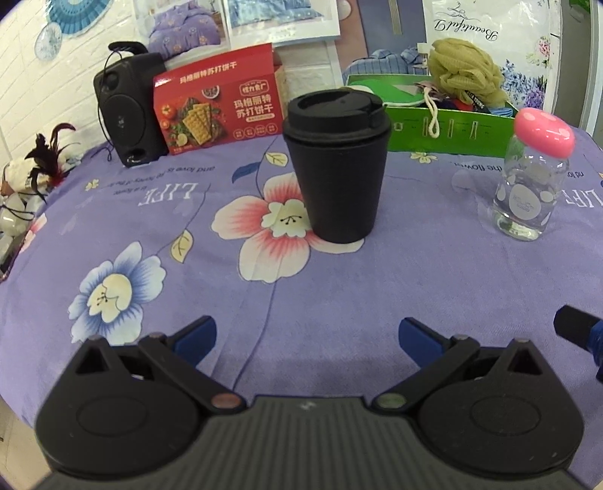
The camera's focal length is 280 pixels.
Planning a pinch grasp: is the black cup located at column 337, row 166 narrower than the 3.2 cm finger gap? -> no
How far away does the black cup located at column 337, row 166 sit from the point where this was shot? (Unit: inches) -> approximately 7.6 in
